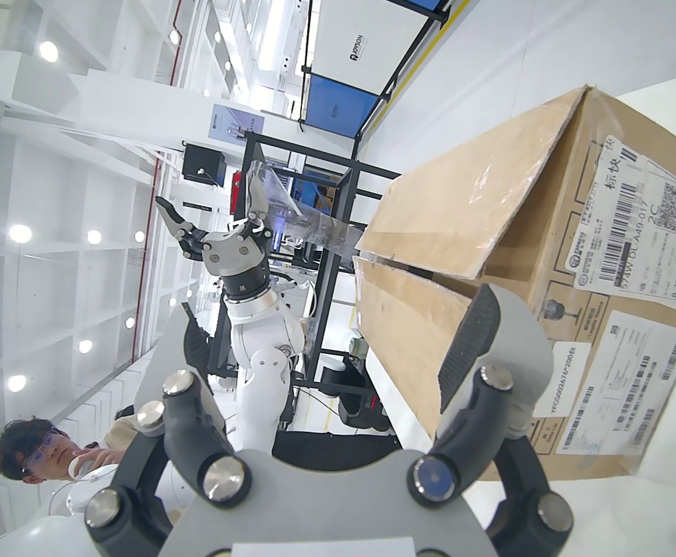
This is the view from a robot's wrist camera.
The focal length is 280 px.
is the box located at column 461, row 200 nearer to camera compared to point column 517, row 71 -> Yes
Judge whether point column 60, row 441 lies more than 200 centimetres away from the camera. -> No
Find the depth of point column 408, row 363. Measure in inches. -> Roughly 10.3 inches.
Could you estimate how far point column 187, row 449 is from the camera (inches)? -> Estimated at 2.5 inches.
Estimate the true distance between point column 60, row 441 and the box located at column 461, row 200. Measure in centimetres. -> Around 152.6 centimetres.
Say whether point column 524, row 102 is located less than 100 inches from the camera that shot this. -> Yes
